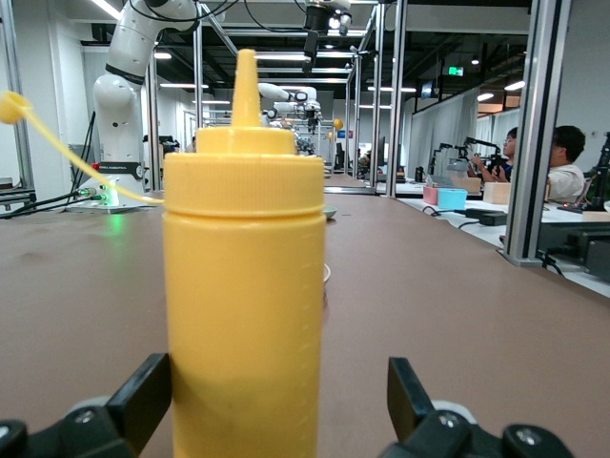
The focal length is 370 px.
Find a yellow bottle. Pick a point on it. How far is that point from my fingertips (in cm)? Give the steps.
Where the fingertips would meet: at (283, 365), depth ≈ 16.4 cm
Yellow bottle: at (244, 223), depth ≈ 11.9 cm
Ahead = object depth − fingertip depth = 11.9 − 16.4 = -4.5 cm
Right of the fingertips ≈ -0.9 cm
Down from the fingertips ≈ -6.2 cm
Straight-line distance = √(ahead² + right² + down²) = √((-4.5)² + (-0.9)² + (-6.2)²) = 7.7 cm
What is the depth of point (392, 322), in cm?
38.4
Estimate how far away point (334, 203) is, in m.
1.449
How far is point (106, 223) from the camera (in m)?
0.908
